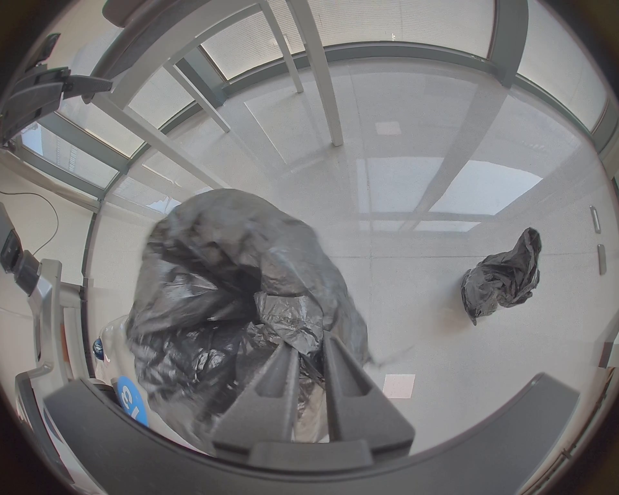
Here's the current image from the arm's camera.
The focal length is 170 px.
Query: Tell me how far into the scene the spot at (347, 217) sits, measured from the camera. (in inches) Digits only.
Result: 13.5
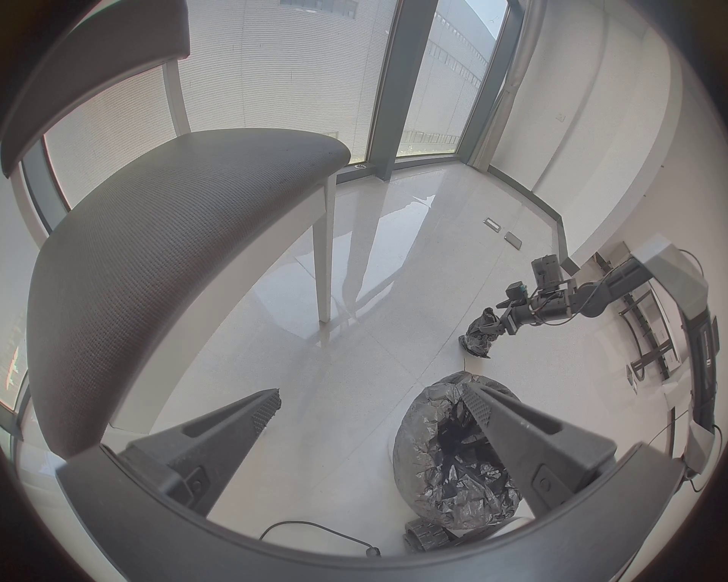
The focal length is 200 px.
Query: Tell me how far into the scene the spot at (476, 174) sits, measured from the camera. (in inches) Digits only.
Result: 67.4
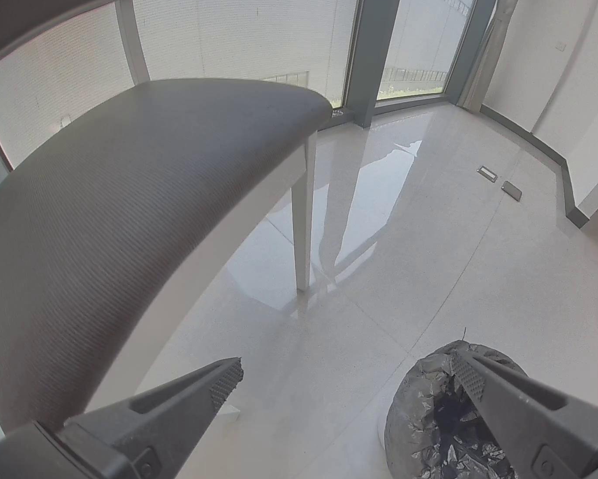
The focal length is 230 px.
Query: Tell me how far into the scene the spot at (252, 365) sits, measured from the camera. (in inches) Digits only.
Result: 17.8
